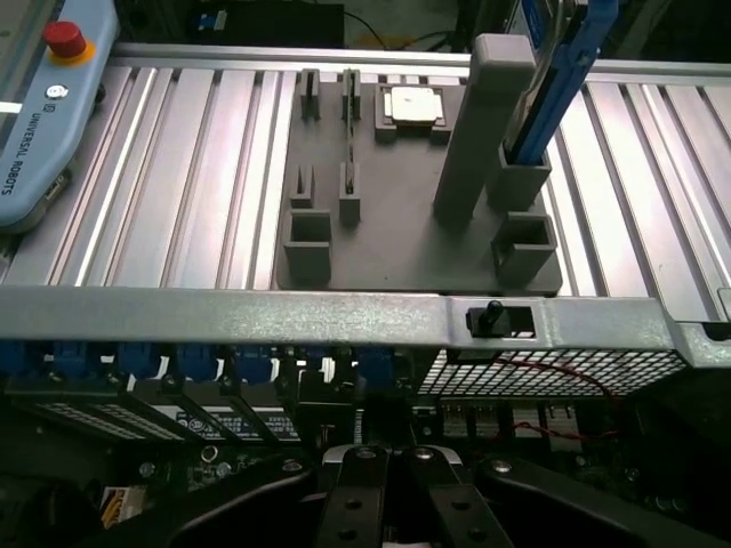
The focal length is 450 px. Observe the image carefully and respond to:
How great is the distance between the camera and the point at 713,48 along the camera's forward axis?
1.339 metres

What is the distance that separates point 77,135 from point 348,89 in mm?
220

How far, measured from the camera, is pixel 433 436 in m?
0.246

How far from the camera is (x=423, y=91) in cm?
39.7

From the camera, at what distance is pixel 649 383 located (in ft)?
0.695

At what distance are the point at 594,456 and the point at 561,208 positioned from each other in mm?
198

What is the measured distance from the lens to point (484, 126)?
26.7 centimetres

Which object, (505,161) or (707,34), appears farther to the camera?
(707,34)

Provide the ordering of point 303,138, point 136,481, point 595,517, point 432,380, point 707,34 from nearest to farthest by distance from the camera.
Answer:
point 595,517, point 432,380, point 136,481, point 303,138, point 707,34

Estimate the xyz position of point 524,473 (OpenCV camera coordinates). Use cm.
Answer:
(3.5, 4.2, 9.8)

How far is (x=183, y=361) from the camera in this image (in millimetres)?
151

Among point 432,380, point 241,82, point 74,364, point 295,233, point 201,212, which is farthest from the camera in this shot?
point 241,82

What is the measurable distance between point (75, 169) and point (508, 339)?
1.250ft

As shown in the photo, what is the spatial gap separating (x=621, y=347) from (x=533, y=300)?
27mm

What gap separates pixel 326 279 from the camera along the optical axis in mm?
321

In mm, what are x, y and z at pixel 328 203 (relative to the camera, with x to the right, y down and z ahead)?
(-28, -59, 351)

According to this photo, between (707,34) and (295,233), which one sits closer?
(295,233)

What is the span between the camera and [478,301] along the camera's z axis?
0.439ft

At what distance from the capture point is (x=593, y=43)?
0.807 ft

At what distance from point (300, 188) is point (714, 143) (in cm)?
38.2

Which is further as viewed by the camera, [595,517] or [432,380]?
[432,380]

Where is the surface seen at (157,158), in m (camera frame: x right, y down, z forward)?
(-0.175, -0.103, 0.378)

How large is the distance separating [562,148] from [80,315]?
0.398 metres
